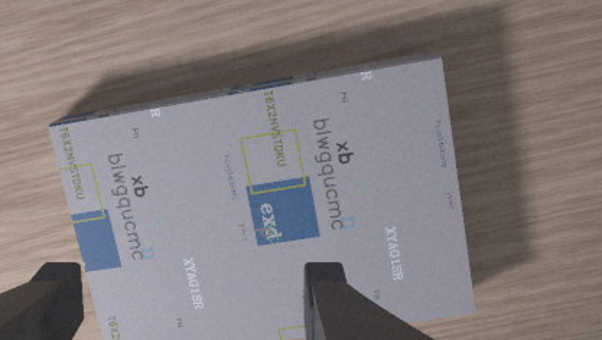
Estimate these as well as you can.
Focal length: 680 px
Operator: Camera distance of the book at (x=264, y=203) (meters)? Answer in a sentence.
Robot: The book at (x=264, y=203) sits 0.304 meters from the camera.
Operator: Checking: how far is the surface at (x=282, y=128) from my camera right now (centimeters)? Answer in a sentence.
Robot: The surface at (x=282, y=128) sits 29.4 centimeters from the camera.
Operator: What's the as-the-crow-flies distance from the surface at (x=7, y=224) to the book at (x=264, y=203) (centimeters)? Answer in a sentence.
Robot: A straight line from the surface at (x=7, y=224) to the book at (x=264, y=203) would be 13.0 centimeters long.
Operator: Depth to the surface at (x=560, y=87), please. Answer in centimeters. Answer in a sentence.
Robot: Relative to the camera, the surface at (x=560, y=87) sits at a depth of 30.7 centimeters.
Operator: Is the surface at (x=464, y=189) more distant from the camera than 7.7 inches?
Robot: yes
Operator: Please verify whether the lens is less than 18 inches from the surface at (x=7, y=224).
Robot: yes
